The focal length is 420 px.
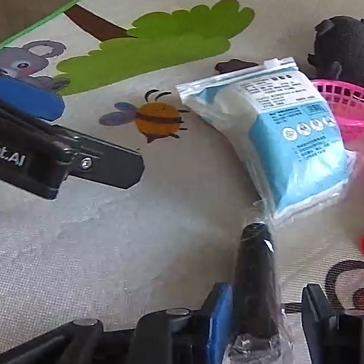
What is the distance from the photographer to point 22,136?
0.14 m

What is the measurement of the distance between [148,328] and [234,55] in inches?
16.15

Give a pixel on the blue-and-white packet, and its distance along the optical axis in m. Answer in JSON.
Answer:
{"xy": [293, 146], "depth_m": 0.237}

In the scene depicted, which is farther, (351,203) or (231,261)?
(351,203)

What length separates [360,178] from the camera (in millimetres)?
284

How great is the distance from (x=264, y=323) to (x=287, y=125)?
6.01 inches

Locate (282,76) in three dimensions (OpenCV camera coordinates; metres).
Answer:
(0.067, -0.072, 0.275)

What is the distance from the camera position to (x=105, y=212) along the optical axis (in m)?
0.25

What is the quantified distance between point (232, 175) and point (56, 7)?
2.902ft

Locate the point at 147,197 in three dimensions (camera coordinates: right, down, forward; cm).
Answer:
(-2.1, 0.9, 25.9)

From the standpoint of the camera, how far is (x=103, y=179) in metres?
0.19

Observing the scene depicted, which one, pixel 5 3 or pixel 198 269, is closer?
pixel 198 269

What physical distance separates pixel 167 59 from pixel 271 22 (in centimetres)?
14.5

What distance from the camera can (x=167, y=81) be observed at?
0.39 m

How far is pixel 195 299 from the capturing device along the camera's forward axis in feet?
0.66

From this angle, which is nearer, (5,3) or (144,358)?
(144,358)

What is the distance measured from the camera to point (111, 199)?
0.26 m

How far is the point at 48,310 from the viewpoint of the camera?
0.19 metres
